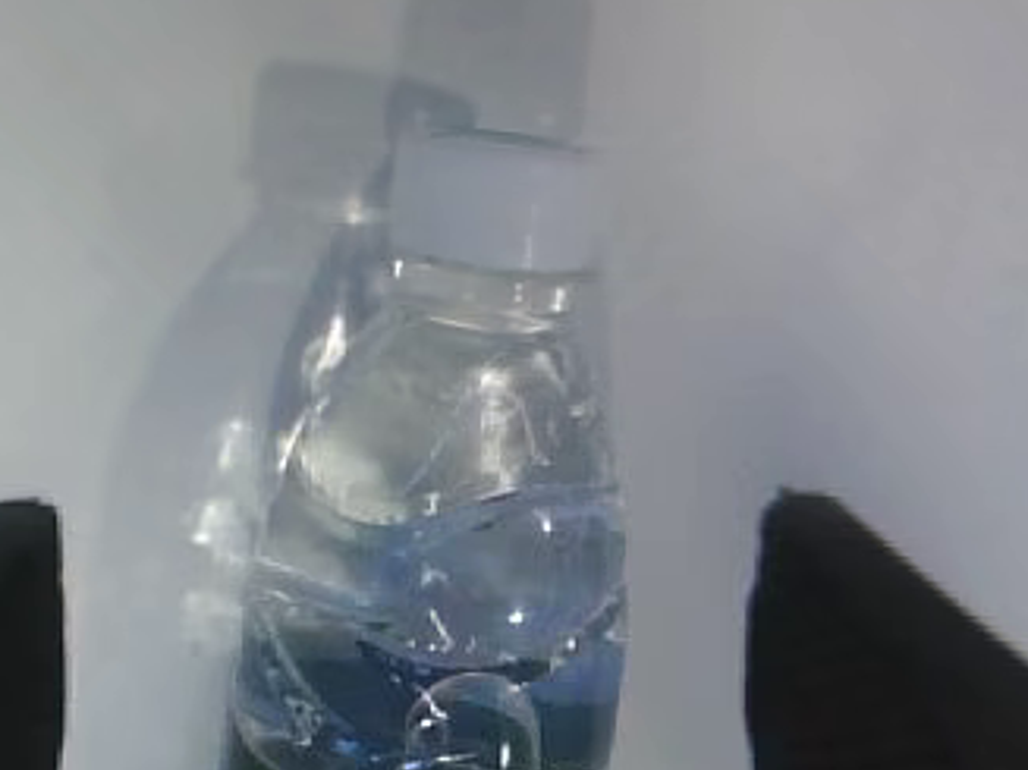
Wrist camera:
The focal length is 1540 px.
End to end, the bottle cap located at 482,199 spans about 0.031 metres.
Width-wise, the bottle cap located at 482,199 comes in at 0.020 metres.
